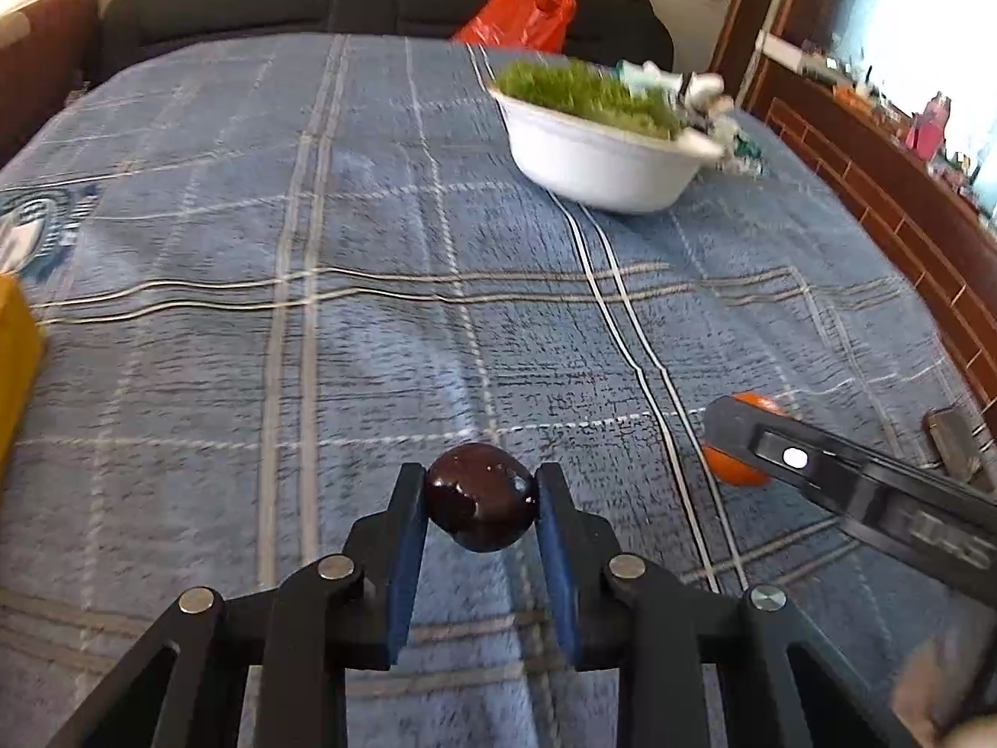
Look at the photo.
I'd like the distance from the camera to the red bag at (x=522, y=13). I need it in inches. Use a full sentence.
The estimated depth of the red bag at (x=522, y=13) from the camera is 31.1in.
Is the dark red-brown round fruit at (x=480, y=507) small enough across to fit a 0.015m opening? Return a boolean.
false
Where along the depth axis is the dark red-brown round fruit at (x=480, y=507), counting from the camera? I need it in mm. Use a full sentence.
The estimated depth of the dark red-brown round fruit at (x=480, y=507) from the camera is 109mm.
